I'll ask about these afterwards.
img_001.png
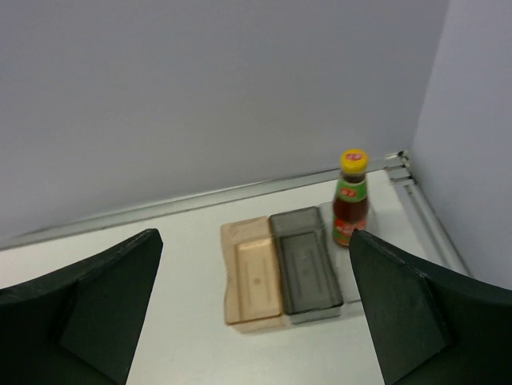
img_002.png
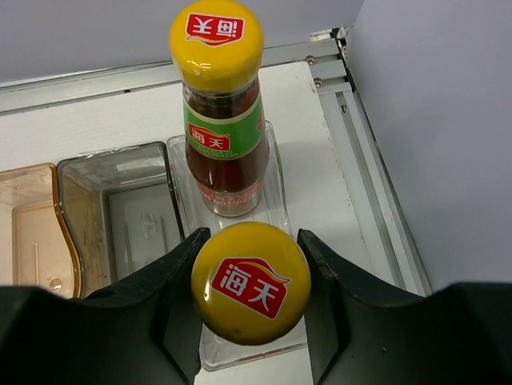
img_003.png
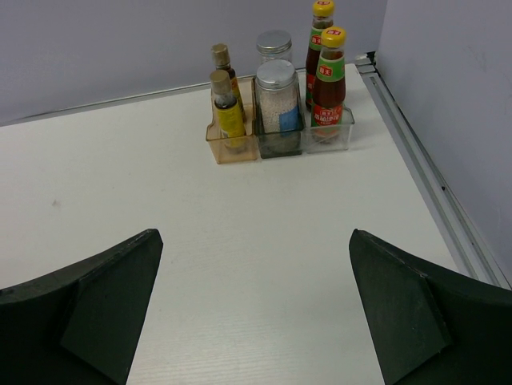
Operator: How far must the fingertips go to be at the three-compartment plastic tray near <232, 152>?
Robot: ~40.1cm
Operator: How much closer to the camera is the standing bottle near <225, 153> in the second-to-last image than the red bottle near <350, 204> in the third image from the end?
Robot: 26.7cm
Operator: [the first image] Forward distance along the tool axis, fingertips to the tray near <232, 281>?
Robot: ~14.1cm
